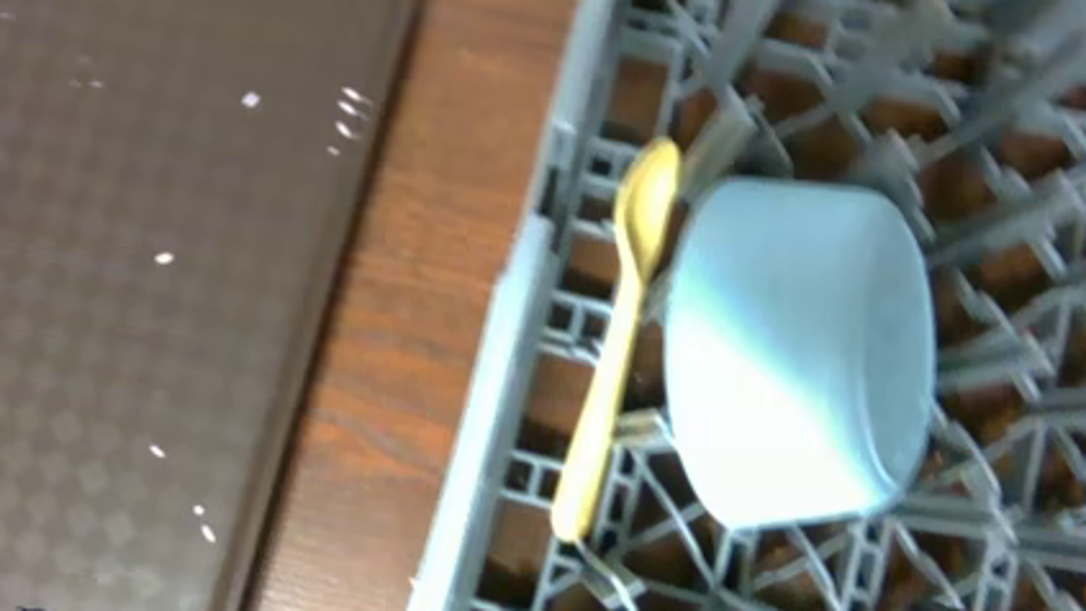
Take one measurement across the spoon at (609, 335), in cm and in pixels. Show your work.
True size ≈ 15.8 cm
Opposite edges: (559, 535), (660, 139)
Size in the image = √((660 - 559)² + (535 - 139)²) = 409 px
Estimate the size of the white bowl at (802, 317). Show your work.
True size ≈ 10.1 cm
Opposite edges: (799, 183), (799, 519)
Size in the image = 519 - 183 = 336 px
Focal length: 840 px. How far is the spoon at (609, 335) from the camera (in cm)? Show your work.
Distance = focal length × true size / size in the image = 840 × 15.8 / 409 = 32.4 cm
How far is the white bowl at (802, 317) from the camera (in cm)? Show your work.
Distance = focal length × true size / size in the image = 840 × 10.1 / 336 = 25.2 cm
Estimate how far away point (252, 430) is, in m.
0.354
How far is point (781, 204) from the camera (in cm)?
24.8
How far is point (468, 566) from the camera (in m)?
0.286
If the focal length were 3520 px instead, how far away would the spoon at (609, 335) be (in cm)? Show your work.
Distance = focal length × true size / size in the image = 3520 × 15.8 / 409 = 136.0 cm
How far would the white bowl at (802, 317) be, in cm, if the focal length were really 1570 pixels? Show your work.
Distance = focal length × true size / size in the image = 1570 × 10.1 / 336 = 47.2 cm
